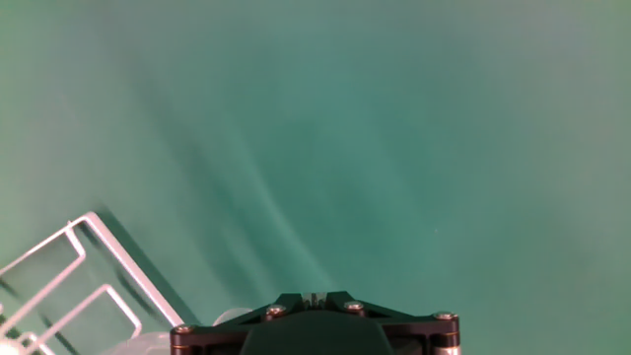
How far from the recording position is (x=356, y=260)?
1.322ft

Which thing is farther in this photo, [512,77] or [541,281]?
[541,281]

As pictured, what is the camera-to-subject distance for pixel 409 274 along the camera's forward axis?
410mm

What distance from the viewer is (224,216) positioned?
15.10 inches

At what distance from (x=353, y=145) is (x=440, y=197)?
92mm

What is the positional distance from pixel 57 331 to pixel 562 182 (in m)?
0.47

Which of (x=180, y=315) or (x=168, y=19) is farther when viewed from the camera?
(x=180, y=315)

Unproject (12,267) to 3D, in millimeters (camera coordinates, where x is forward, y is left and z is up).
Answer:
(375, 259, -71)

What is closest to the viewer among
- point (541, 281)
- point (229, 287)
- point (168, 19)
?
point (168, 19)

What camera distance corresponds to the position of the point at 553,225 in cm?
41.2

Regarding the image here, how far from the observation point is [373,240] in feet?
1.31

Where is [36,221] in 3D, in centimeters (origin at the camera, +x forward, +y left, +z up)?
(37.0, 23.4, -3.1)

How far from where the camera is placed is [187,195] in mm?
377

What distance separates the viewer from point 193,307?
1.306 ft

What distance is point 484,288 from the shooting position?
0.42 meters

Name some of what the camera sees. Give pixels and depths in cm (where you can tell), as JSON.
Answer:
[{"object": "cup", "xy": [234, 313]}, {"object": "rack", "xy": [59, 266], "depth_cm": 37.9}]

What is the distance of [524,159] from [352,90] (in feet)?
0.54

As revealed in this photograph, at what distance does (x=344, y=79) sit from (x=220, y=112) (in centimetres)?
10.6
